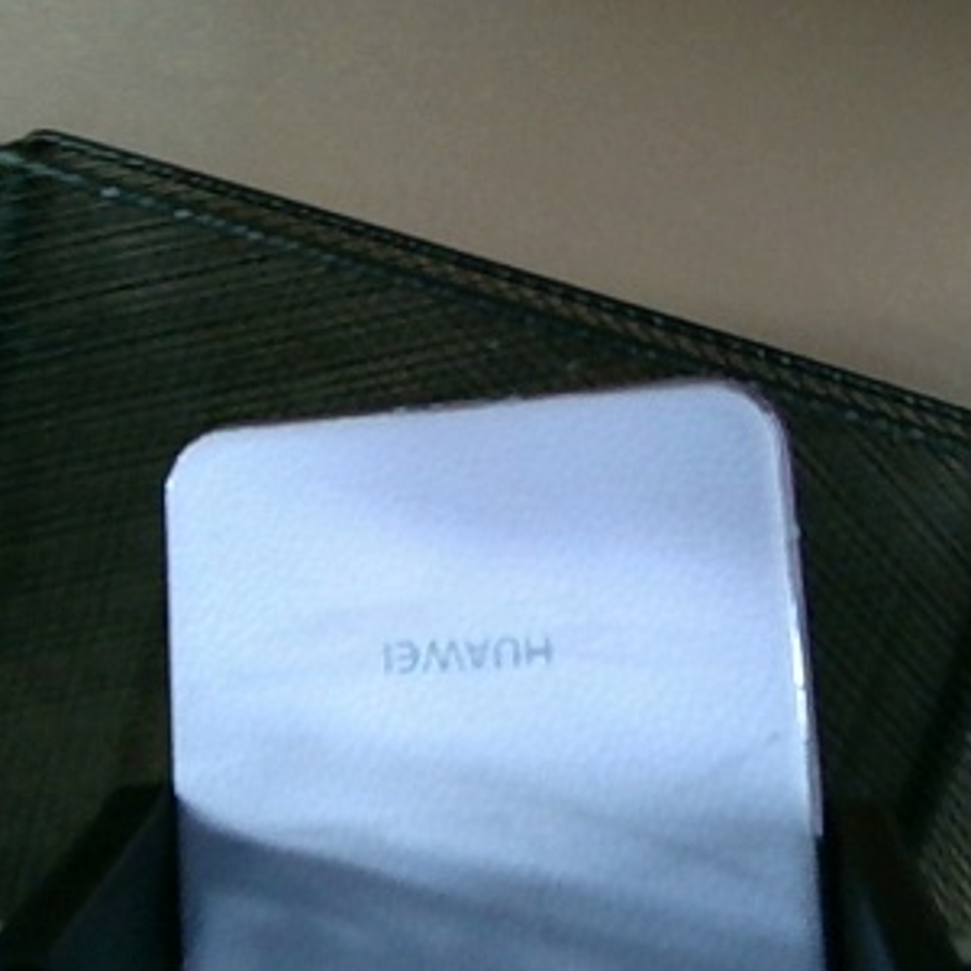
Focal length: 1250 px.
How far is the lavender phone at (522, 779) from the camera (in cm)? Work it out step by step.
True size ≈ 7.2 cm
Edges: (177, 798), (818, 764)
Apparent size = √((818 − 177)² + (798 − 764)²) = 642 px
Depth = focal length × true size ÷ apparent size = 1250 × 7.2 ÷ 642 = 14.0 cm
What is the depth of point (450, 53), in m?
0.271
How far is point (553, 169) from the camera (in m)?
0.276
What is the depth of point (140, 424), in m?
0.275
